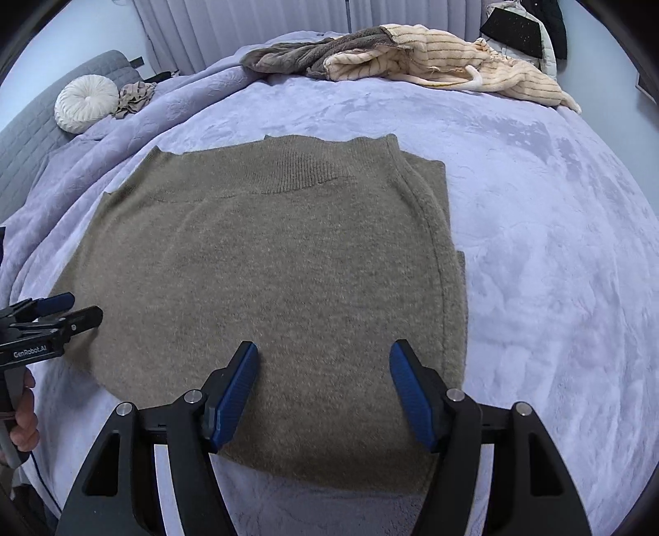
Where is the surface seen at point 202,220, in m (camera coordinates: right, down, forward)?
(-0.104, -0.053, 0.198)

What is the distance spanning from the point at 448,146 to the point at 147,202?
349 millimetres

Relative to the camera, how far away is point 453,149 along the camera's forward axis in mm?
214

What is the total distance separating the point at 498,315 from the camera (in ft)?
0.427

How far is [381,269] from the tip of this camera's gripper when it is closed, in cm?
5.6

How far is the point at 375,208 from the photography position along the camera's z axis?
0.551 ft

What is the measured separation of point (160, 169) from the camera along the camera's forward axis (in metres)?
0.268

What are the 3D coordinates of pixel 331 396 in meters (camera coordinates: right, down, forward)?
(0.004, 0.054, 0.112)

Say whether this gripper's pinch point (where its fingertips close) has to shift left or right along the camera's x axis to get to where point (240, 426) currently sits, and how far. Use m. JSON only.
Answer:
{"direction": "left", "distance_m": 0.043}

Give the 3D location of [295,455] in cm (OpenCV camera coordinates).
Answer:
(-1.3, 8.3, 10.1)

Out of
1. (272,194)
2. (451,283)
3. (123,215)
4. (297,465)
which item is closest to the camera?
(297,465)

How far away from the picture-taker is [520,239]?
0.156 meters

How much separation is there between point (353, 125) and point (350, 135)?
2.4 centimetres

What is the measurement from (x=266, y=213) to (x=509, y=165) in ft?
0.846

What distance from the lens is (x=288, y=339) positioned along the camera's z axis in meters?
0.130

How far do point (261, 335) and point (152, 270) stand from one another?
0.123m

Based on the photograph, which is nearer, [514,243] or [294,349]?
[294,349]

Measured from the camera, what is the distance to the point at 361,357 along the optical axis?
119 mm

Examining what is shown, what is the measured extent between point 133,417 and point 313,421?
0.080m

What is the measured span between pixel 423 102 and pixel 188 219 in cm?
31.9

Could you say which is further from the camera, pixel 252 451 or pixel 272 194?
pixel 272 194

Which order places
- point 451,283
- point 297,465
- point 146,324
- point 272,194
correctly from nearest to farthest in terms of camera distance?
1. point 297,465
2. point 451,283
3. point 146,324
4. point 272,194

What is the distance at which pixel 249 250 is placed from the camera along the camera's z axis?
0.169 m

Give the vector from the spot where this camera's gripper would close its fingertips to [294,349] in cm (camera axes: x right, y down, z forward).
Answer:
(-1.5, -0.2, -0.3)

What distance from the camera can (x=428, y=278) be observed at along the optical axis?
13.2cm

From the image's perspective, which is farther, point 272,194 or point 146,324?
point 272,194

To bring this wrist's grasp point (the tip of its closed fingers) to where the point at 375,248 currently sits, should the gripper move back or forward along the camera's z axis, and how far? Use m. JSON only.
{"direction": "forward", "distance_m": 0.022}
